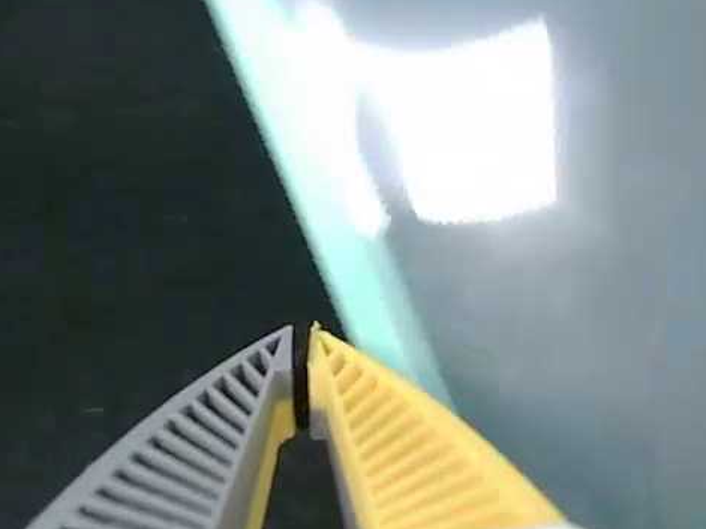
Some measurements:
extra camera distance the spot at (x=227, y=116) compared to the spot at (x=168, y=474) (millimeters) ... 98
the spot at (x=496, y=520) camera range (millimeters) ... 83
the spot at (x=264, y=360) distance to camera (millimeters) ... 121
